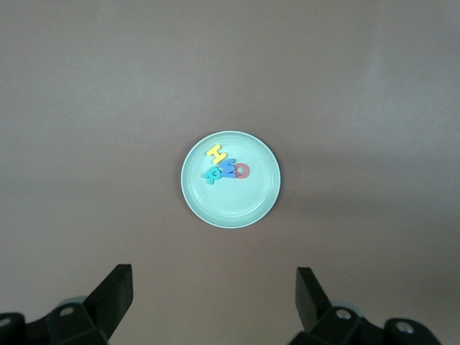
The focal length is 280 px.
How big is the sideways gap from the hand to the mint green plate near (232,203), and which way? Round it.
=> Around 1 centimetre to the right.
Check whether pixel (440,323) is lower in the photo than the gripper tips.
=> Yes.
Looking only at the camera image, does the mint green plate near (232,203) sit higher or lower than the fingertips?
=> In the camera image, the mint green plate near (232,203) appears higher than the fingertips.
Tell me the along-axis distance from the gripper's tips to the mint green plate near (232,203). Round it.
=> Approximately 42 centimetres.
